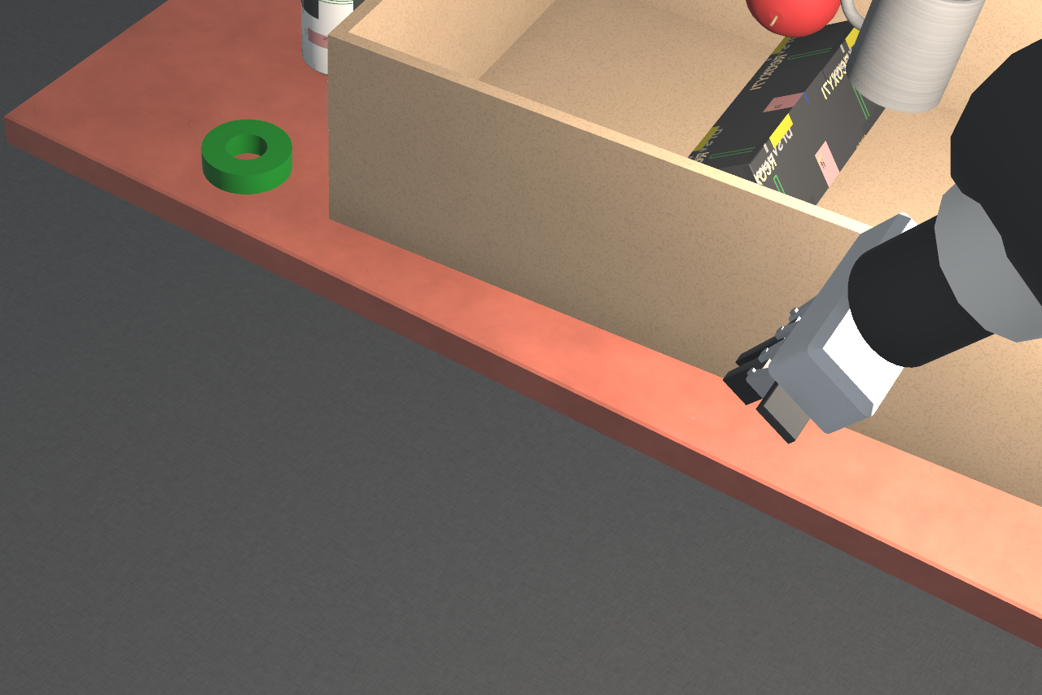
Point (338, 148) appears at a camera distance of 1.58 meters.
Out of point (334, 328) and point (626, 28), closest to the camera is point (626, 28).
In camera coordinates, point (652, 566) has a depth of 2.30 meters.
